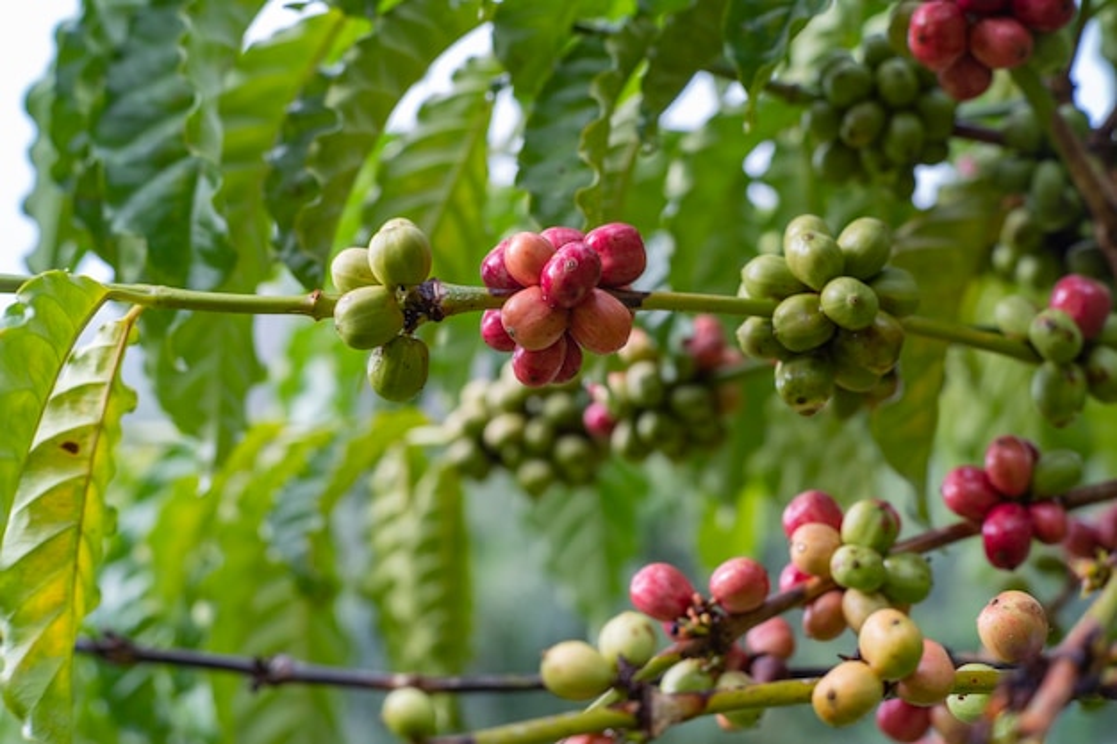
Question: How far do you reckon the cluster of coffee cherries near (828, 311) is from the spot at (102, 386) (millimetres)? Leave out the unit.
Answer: 151

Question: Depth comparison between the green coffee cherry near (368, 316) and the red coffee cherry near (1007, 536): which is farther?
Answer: red coffee cherry

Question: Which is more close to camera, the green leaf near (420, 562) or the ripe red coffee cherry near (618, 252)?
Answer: ripe red coffee cherry

